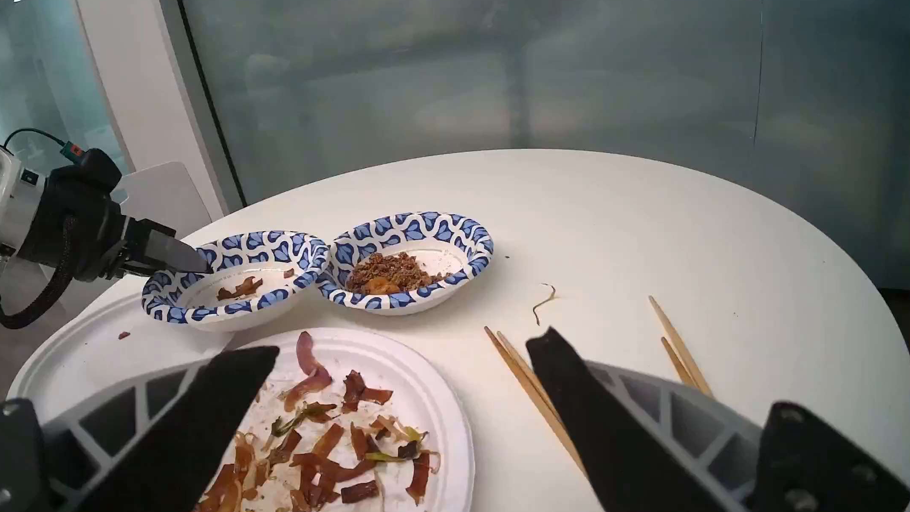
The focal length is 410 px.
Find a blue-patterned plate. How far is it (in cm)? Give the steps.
Location: (162, 294)
Edges: (143, 309), (328, 256)
Span in pixels = √((328 − 143)² + (309 − 256)²) = 192 px
Real span ≈ 17.9 cm
Depth = focal length × real span ÷ span in pixels = 410 × 17.9 ÷ 192 = 38.2 cm
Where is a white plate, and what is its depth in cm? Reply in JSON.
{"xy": [83, 359], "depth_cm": 40.6}
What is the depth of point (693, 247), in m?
0.394
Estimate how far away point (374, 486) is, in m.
0.237
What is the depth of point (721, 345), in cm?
28.0
